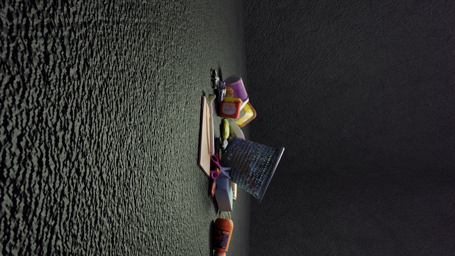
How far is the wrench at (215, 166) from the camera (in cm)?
113.7
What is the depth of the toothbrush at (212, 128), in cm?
100.6
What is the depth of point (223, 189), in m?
1.162
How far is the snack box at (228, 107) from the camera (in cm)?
127.0
